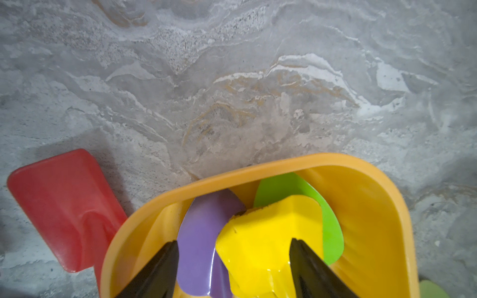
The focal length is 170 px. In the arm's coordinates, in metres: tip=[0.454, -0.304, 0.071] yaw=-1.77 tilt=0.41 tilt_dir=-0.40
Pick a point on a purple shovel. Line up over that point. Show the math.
Purple shovel: at (202, 273)
Going straight down, the gripper lands at: (232, 235)
Error right in the image ≈ -0.022 m
Error up in the image ≈ -0.040 m
Image right, in the arm's axes = (cos(yaw), sin(yaw)) = (cos(-1.77), sin(-1.77)) = (-0.198, -0.980)
Image up, in the arm's axes = (-sin(yaw), cos(yaw)) = (0.980, -0.198)
Move = error right * image right + error up * image up = -0.022 * (-0.198, -0.980) + (-0.040) * (0.980, -0.198) = (-0.035, 0.029) m
New position = tip + move = (0.454, -0.304) + (-0.035, 0.029) = (0.419, -0.275) m
Length of the move = sqrt((-0.035)^2 + 0.029^2) = 0.045 m
Lined up already (within 0.02 m)? 0.045 >= 0.02, so no
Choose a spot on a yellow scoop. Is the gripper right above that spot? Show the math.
Yellow scoop: at (254, 240)
Going straight down, the gripper lands at: (232, 235)
Error right in the image ≈ 0.014 m
Error up in the image ≈ -0.003 m
Image right, in the arm's axes = (cos(yaw), sin(yaw)) = (cos(-1.77), sin(-1.77)) = (-0.198, -0.980)
Image up, in the arm's axes = (-sin(yaw), cos(yaw)) = (0.980, -0.198)
Move = error right * image right + error up * image up = 0.014 * (-0.198, -0.980) + (-0.003) * (0.980, -0.198) = (-0.006, -0.013) m
New position = tip + move = (0.454, -0.304) + (-0.006, -0.013) = (0.448, -0.317) m
Length of the move = sqrt((-0.006)^2 + (-0.013)^2) = 0.014 m
Lined up (within 0.02 m)? 0.014 < 0.02, so yes
